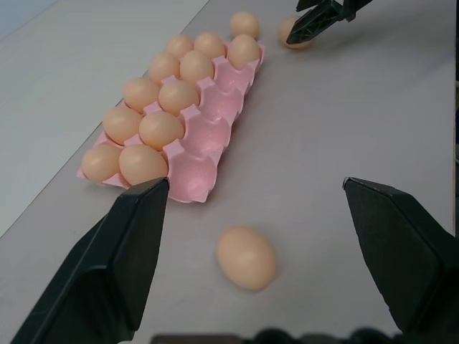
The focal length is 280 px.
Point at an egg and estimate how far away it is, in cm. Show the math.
Position in the image: (246, 256)
Edges: (220, 238), (273, 278)
Apparent span = sqrt((273 - 220)^2 + (278 - 238)^2) = 66 px
Actual span: about 4.6 cm
Distance = focal length * actual span / apparent span = 280 * 4.6 / 66 = 19.5 cm
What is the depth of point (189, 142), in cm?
28.0
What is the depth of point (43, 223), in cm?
28.2
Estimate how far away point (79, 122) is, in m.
0.367
